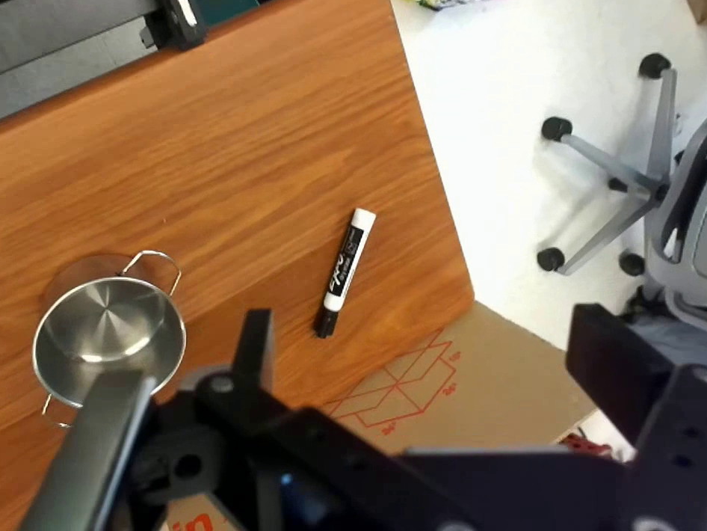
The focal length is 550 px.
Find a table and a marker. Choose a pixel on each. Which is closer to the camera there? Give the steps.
Table: pixel (225, 173), depth ≈ 42.8 cm
Marker: pixel (344, 272), depth ≈ 48.5 cm
Comparison: 42.8 < 48.5
Closer to the camera: table
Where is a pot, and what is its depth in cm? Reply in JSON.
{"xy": [107, 336], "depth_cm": 42.3}
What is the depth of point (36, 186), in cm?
37.8
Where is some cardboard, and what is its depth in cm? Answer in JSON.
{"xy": [493, 384], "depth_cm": 50.0}
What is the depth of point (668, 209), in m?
1.20
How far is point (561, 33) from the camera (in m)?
1.37
